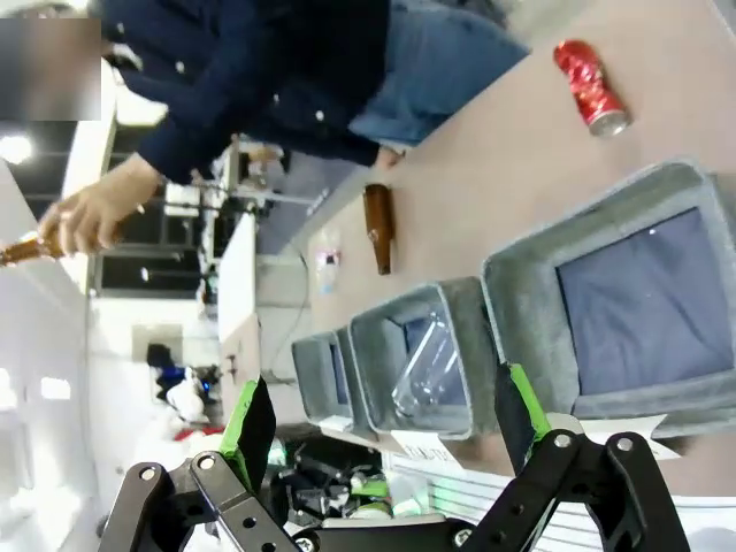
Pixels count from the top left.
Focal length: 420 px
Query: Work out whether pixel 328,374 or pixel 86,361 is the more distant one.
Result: pixel 86,361
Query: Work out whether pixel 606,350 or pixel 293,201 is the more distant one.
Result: pixel 293,201
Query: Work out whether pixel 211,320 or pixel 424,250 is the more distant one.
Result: pixel 211,320
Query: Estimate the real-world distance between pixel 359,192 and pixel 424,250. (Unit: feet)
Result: 6.4 ft
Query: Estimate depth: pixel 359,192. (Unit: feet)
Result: 8.6 ft
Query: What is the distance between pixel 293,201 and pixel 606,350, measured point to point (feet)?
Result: 10.9 ft
